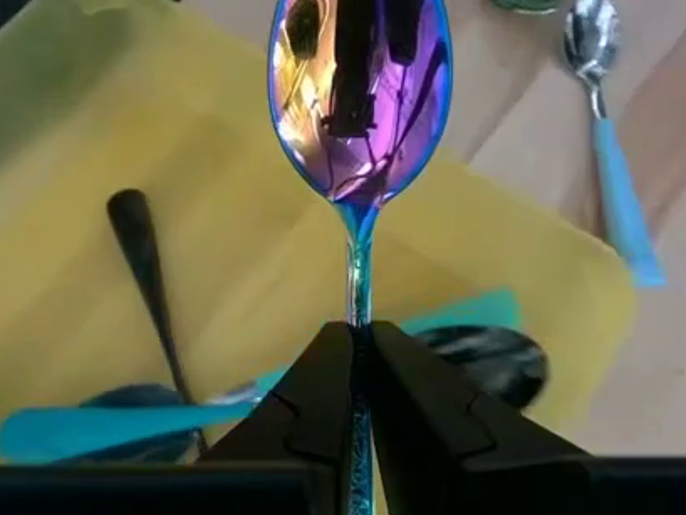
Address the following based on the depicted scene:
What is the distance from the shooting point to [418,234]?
0.252 meters

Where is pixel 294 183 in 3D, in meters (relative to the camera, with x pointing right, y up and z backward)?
(-0.024, 0.035, -0.263)

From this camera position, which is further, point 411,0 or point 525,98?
point 525,98

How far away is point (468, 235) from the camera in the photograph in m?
0.251

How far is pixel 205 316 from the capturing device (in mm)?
238

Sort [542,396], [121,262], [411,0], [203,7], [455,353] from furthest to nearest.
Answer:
[203,7] > [121,262] > [542,396] > [455,353] > [411,0]

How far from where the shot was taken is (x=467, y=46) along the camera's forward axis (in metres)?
0.291

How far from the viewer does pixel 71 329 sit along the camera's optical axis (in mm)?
238

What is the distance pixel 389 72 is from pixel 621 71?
0.240 metres

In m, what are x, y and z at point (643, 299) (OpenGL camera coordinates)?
(0.128, -0.018, -0.239)

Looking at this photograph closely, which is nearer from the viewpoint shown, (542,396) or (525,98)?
(542,396)

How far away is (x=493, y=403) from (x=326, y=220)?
186mm

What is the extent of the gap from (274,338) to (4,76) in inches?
6.87

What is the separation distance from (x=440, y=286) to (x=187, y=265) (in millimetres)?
114

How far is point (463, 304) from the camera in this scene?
234 mm

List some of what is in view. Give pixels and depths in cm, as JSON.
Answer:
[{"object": "black spoon", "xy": [133, 230], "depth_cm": 25.0}, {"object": "blue-handled spoon", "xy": [604, 146], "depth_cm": 25.8}, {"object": "iridescent spoon", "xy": [359, 78], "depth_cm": 9.3}]

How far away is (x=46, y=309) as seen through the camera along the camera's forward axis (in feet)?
0.793

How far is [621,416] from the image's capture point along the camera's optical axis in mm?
221
